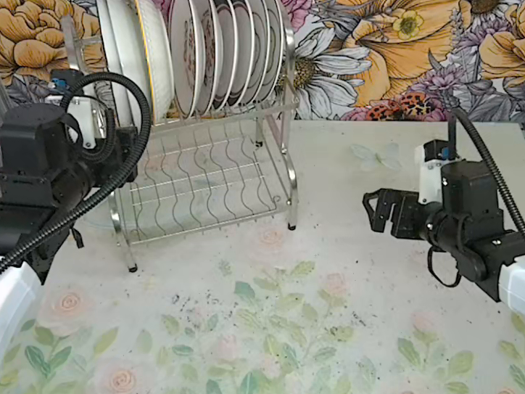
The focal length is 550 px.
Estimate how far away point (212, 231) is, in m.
0.999
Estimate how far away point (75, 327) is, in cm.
93.8
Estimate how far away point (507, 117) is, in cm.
128.7
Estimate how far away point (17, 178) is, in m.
0.541
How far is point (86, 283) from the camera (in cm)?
99.1
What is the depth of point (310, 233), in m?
1.065
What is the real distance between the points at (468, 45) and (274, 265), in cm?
60.0
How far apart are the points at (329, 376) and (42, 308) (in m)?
0.503
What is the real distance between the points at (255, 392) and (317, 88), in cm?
64.7
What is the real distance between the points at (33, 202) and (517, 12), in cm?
95.9
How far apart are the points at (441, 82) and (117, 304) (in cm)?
81.3
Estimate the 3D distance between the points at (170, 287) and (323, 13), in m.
0.592
